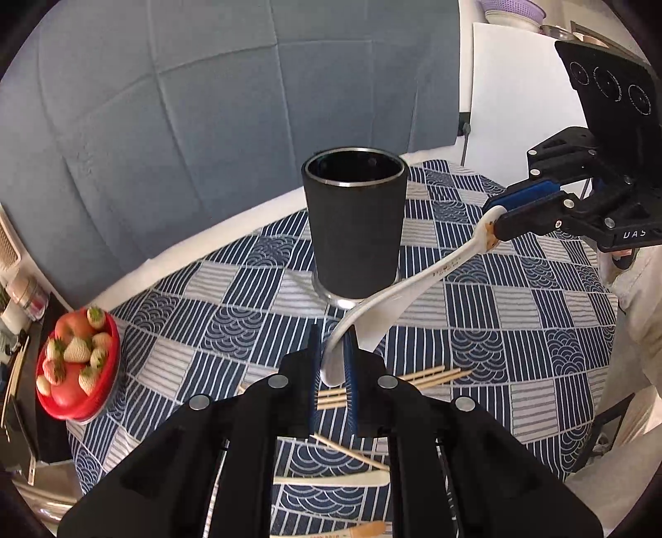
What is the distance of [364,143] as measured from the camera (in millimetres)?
539

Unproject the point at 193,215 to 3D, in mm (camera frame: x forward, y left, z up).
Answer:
(417, 253, 99)

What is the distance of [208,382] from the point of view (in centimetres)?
24.7

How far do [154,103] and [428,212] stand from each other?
51.1 centimetres

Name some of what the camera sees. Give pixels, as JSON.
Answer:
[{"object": "red fruit basket", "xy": [74, 373]}]

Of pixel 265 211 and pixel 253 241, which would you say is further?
pixel 265 211

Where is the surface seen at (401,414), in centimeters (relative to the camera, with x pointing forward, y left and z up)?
(6.3, -2.0, -4.2)

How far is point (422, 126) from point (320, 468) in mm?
760

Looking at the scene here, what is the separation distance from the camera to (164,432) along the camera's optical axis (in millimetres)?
51

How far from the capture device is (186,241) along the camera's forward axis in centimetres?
43.4

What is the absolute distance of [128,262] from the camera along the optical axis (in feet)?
1.235

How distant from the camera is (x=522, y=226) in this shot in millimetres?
107

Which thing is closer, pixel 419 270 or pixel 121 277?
pixel 419 270

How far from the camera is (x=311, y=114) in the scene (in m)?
0.424

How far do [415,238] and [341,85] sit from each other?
336mm

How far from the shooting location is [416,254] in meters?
0.369

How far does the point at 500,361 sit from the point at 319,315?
8.98 inches
